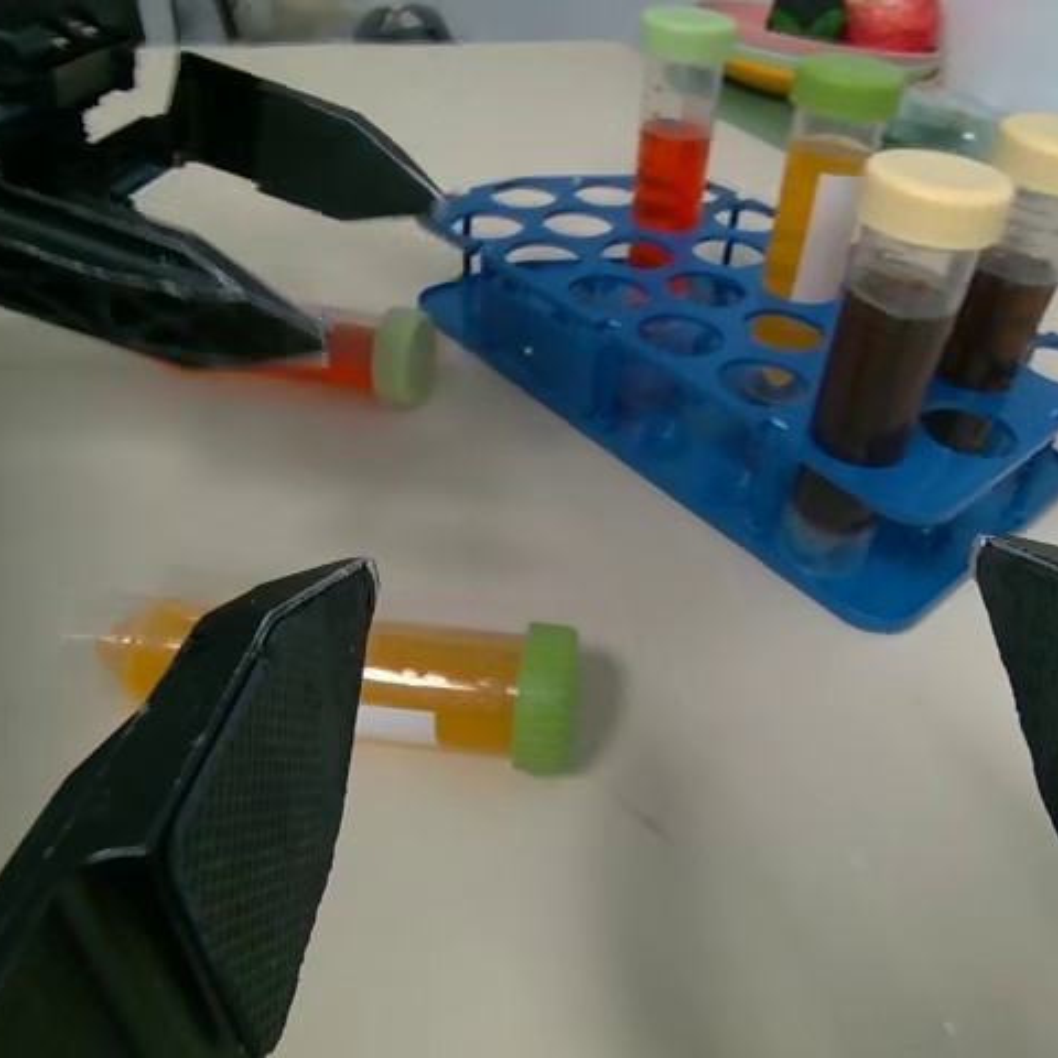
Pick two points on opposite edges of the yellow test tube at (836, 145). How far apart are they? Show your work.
Real size: about 7.8 cm
Opposite edges: (805, 303), (854, 57)
Apparent size = sqrt((854 - 805)^2 + (303 - 57)^2) = 251 px
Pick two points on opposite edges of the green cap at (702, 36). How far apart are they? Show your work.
Real size: about 3.2 cm
Opposite edges: (644, 36), (735, 36)
Apparent size = 735 - 644 = 91 px
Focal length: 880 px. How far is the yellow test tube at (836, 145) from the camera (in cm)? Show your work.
Distance = focal length * real size / apparent size = 880 * 7.8 / 251 = 27.3 cm
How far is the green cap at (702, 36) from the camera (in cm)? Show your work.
Distance = focal length * real size / apparent size = 880 * 3.2 / 91 = 30.9 cm
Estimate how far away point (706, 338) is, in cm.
29.1
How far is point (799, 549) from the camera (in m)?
0.262
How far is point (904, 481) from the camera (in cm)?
23.3
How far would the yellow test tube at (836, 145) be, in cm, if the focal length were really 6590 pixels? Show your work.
Distance = focal length * real size / apparent size = 6590 * 7.8 / 251 = 204.8 cm
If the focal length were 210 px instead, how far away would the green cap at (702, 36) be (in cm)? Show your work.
Distance = focal length * real size / apparent size = 210 * 3.2 / 91 = 7.4 cm
